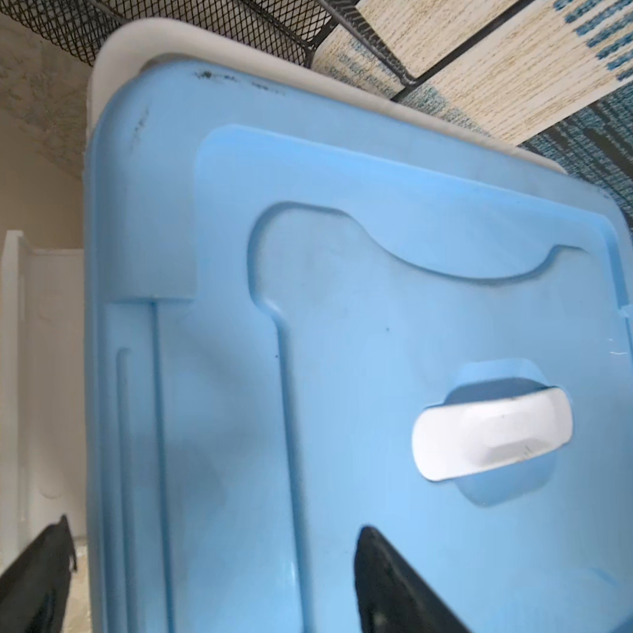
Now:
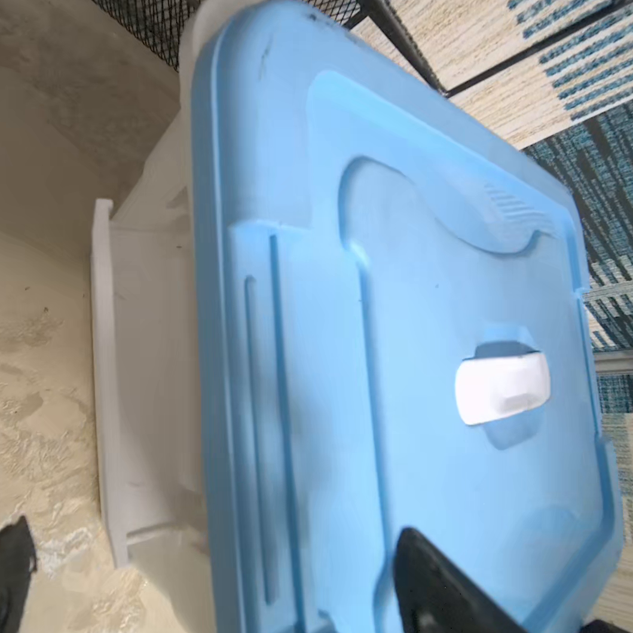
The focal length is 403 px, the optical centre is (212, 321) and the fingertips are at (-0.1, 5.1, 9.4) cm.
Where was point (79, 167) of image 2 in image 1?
[69, 192]
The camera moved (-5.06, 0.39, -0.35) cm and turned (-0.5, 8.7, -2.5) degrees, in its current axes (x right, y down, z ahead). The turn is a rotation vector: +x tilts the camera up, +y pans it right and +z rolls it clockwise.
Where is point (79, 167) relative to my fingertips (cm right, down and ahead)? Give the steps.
In image 1: (69, 192)
Lens distortion: small
Without the rotation = (69, 192) rotated by (0.5, -8.7, 2.5) degrees = (2, 171)
Parallax in x = 2 - 79 = -77 px
Pixels from centre = 2 - 212 = -210 px
Depth = (focal length * move right - pixels from centre * move ahead) / parallax = (403 * (-5.06) - (-210) * (-0.35)) / (-77) = (-2039.18 - 73.5) / (-77) = -2112.68 / (-77) = 27.4 cm
Right of the camera ≈ -9.0 cm
Down from the camera ≈ -9.8 cm
From the fingertips = (right, down, depth) - fingertips = (-9.0, -9.8, 27.4) - (-0.1, 5.1, 9.4) = (-8.9, -14.9, 18.0) cm
Would closing now pinch that exact spot? no
